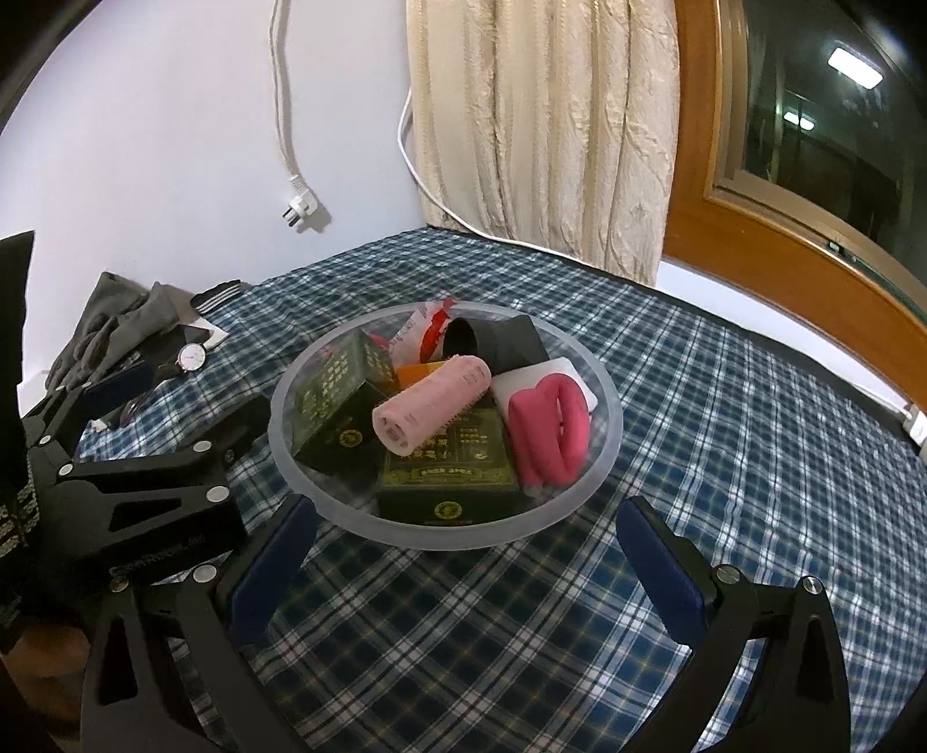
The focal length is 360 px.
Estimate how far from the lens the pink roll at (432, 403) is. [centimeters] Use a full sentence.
Measured from the camera, the pink roll at (432, 403) is 17.0 centimeters away.

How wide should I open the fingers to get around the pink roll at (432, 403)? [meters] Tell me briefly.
Measured across, the pink roll at (432, 403) comes to 0.026 meters.

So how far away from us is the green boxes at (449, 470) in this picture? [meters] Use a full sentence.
In this image, the depth of the green boxes at (449, 470) is roughly 0.163 meters.

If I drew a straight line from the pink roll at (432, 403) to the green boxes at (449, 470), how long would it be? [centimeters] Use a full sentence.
As the crow flies, the pink roll at (432, 403) to the green boxes at (449, 470) is 3.3 centimeters.

